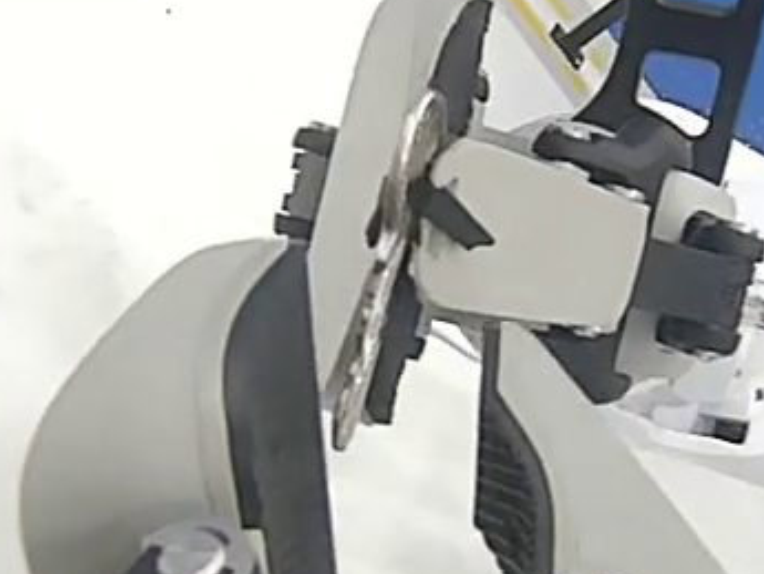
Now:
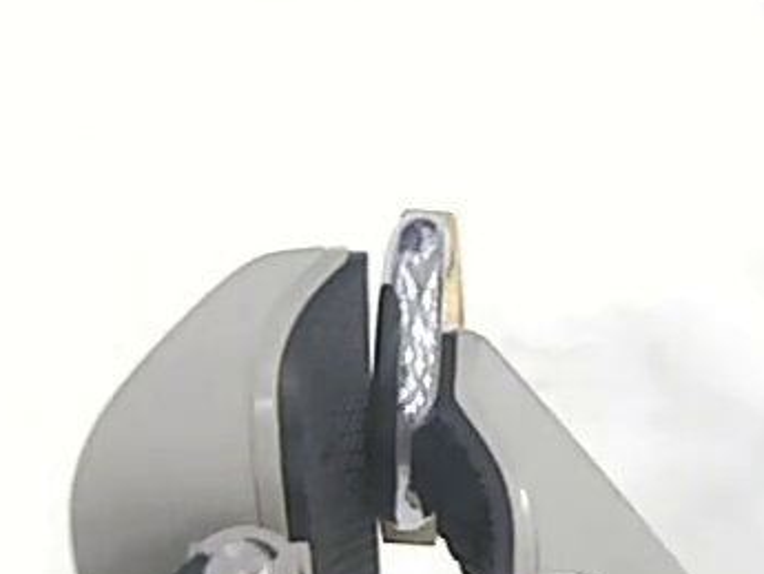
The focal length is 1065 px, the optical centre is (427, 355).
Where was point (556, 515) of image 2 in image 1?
moved
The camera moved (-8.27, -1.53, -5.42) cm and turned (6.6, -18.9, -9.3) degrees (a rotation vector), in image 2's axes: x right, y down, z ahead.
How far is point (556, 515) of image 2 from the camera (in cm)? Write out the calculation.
Same point in image 1: it moved, so can't triangulate
Estimated depth ≈ 10.4 cm
